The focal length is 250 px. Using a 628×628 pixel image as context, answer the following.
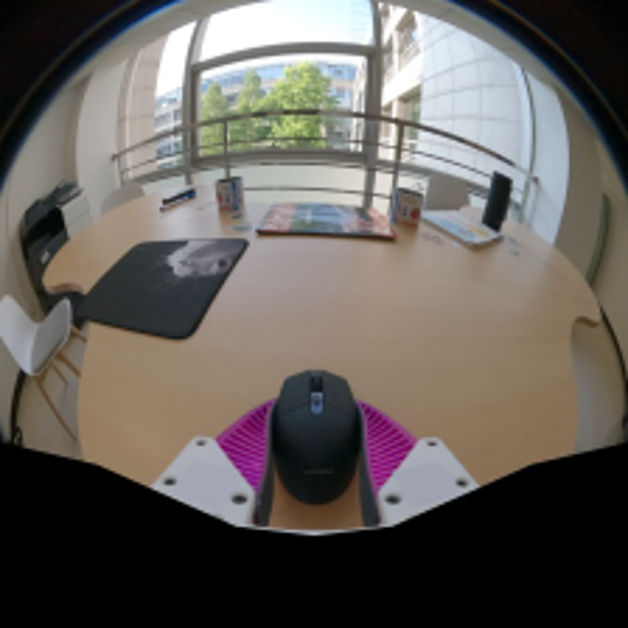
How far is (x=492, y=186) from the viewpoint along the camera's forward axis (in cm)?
56.9

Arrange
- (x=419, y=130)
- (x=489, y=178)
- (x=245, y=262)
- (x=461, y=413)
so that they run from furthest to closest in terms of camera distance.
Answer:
(x=489, y=178) > (x=419, y=130) > (x=245, y=262) > (x=461, y=413)

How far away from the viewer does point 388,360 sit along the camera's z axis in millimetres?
242

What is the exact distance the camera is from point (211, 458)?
8.0 cm

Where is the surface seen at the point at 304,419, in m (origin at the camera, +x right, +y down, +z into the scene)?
(-0.005, 0.054, 0.118)

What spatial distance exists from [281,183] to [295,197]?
0.164 metres

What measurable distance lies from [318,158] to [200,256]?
1648mm

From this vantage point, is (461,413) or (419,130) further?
(419,130)

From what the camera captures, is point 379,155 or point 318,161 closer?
point 379,155

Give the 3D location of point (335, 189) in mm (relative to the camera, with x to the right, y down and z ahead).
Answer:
(160, -964, 1734)

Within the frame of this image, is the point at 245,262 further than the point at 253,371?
Yes

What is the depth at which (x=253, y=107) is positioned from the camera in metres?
1.294

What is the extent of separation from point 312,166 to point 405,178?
0.713 metres

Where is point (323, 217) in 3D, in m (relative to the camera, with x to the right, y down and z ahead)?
(0.021, -0.213, 0.516)

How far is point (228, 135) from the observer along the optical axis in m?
1.430

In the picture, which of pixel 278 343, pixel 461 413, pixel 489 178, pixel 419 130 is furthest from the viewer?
pixel 489 178

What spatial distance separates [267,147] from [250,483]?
2029mm

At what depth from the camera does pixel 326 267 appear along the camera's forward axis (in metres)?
0.369

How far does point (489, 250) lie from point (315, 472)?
0.624m

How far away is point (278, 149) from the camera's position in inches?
61.90

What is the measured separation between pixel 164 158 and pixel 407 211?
2281mm

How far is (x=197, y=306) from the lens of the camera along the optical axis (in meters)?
0.289

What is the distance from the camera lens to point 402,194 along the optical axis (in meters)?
0.476
